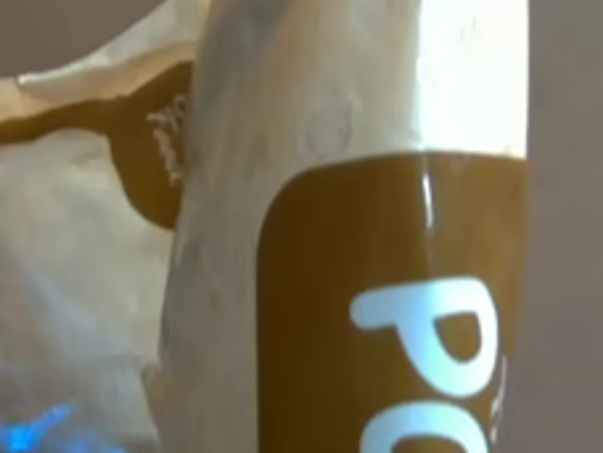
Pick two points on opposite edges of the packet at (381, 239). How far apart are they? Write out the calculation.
Physical span ≈ 3.1 cm
Endpoints: (178, 226), (521, 249)
Span in pixels = √((521 − 178)² + (249 − 226)²) = 344 px
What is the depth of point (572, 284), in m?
0.283
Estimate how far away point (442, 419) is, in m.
0.067
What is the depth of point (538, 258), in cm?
28.7
